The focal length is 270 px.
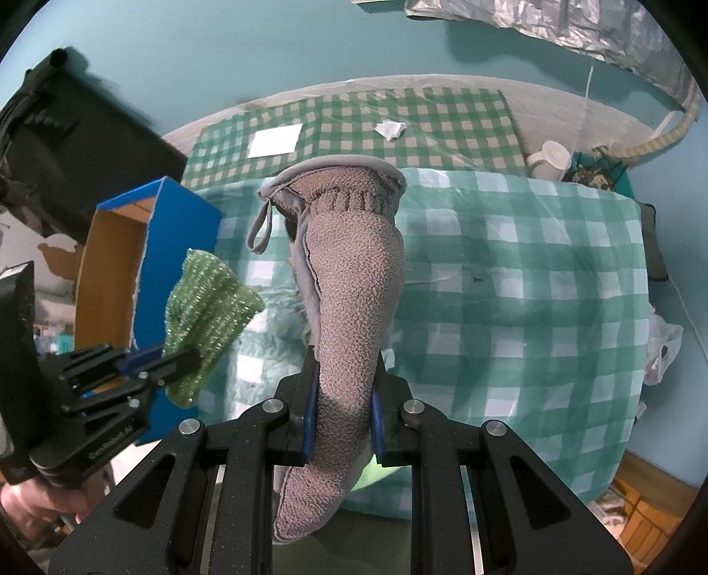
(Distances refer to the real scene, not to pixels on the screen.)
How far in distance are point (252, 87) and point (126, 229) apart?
686 millimetres

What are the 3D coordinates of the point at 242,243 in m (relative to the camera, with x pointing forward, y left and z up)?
(0.328, 0.127, 0.054)

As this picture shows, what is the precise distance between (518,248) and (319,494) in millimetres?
273

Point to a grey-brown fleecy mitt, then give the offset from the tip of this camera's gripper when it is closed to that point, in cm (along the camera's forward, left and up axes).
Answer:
[354, 283], offset (-3.2, -0.3, 3.8)

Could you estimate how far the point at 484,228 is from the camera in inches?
9.92

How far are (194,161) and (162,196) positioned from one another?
83.5cm

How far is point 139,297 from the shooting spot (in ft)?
0.73

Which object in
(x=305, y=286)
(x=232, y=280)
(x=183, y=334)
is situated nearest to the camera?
(x=305, y=286)

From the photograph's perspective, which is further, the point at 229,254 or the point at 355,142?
the point at 355,142

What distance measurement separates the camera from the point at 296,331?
28.9 cm

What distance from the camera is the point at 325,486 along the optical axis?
0.08 m

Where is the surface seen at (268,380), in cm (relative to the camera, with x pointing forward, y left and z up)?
(28.7, 8.3, -10.6)

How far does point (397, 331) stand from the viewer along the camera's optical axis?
261mm

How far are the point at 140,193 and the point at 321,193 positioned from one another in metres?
0.31

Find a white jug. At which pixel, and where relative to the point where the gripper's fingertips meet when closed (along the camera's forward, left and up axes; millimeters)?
[549, 159], offset (500, -675, 449)

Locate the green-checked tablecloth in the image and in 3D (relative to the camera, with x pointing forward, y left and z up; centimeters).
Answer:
(531, 288), at (22.8, -19.0, -0.2)

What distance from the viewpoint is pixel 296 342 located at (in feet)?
0.94

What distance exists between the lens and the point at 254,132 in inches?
32.41

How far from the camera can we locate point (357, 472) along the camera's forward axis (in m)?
0.09

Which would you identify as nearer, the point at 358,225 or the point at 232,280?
the point at 358,225
